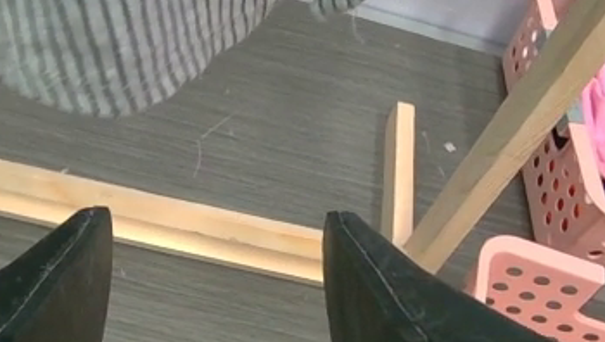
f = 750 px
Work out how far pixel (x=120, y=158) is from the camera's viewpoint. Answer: ~46.0 centimetres
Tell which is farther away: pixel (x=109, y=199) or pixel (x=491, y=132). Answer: pixel (x=109, y=199)
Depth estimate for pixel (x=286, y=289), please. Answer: ~43.7 centimetres
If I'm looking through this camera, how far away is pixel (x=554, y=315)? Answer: ~41.7 centimetres
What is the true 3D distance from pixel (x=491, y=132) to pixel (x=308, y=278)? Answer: ~14.6 centimetres
